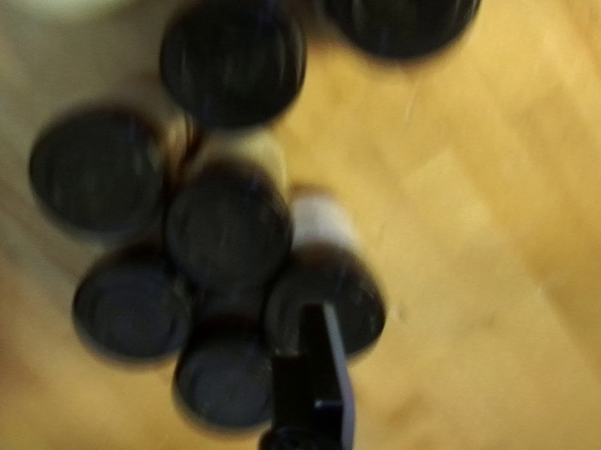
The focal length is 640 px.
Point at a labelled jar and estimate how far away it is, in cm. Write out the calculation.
Location: (105, 154)
Edge pixels: (41, 134), (166, 182)
Span in pixels = √((166 − 41)² + (182 − 134)²) = 134 px
Physical span ≈ 4.2 cm
Distance = focal length × physical span ÷ span in pixels = 640 × 4.2 ÷ 134 = 20.1 cm
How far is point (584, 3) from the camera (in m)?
0.277
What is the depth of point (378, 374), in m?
0.355
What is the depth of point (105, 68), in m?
0.292
